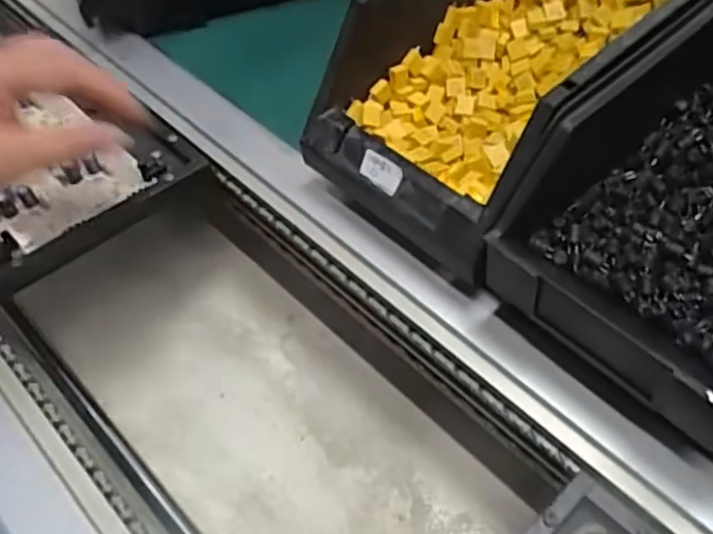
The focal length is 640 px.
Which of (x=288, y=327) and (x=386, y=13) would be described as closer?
(x=386, y=13)

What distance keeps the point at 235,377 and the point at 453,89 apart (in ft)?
0.856

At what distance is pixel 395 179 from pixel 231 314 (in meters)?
0.217

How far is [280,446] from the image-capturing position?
452mm

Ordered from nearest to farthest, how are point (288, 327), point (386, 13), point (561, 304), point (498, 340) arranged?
point (561, 304), point (498, 340), point (386, 13), point (288, 327)

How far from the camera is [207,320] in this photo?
0.532 m

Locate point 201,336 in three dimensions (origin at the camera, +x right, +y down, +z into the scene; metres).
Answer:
(-0.122, 0.056, 0.524)

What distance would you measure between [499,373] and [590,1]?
0.267 metres

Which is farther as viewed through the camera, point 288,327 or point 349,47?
point 288,327

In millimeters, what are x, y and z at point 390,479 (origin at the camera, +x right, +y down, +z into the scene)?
(23, 144, 425)

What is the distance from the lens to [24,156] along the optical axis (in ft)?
1.175

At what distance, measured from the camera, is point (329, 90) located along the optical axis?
408mm

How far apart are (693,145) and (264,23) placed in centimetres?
38.2

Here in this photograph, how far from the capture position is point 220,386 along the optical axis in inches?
19.22

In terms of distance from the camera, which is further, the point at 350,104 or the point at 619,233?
the point at 350,104

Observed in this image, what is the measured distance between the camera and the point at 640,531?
10.92 inches

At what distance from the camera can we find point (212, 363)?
1.660 ft

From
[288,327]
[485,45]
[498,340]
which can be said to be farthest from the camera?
[288,327]

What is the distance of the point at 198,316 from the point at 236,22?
0.856ft

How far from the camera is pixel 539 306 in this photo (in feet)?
1.046

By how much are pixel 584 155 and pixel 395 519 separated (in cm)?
25.3

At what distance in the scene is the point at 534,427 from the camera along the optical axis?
0.330 meters

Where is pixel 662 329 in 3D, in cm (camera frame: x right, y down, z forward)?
(15.2, 3.1, 30.5)
